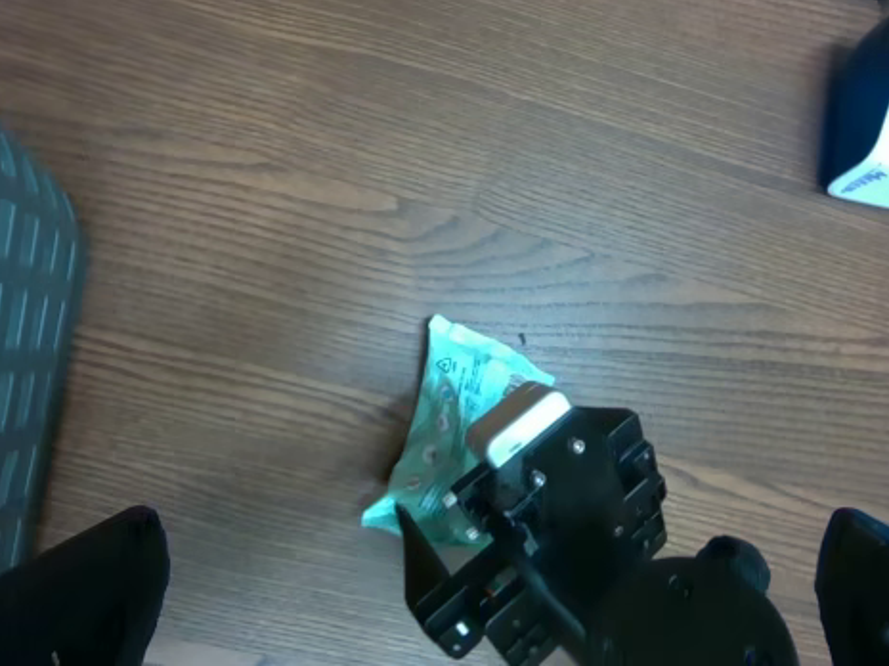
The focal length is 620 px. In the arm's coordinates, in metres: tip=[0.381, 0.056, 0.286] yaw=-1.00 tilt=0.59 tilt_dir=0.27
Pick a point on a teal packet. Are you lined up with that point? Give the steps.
Teal packet: pixel (477, 370)
Spot straight below the gripper: (390, 427)
Offset right in the picture ≈ 0.048 m
Offset up in the picture ≈ 0.034 m
Picture right, in the arm's axes = (cos(yaw), sin(yaw)) = (cos(-1.00), sin(-1.00)) = (0.540, -0.841)
Picture up, in the arm's axes = (-sin(yaw), cos(yaw)) = (0.841, 0.540)
Move = offset right · picture right + offset up · picture up = 0.048 · (0.540, -0.841) + 0.034 · (0.841, 0.540) = (0.055, -0.022) m
New position = tip + move = (0.381, 0.056) + (0.055, -0.022) = (0.436, 0.034) m
Distance to move = √(0.055² + (-0.022)²) = 0.059 m
Lined up (within 0.02 m)? 0.059 ≥ 0.02, so no
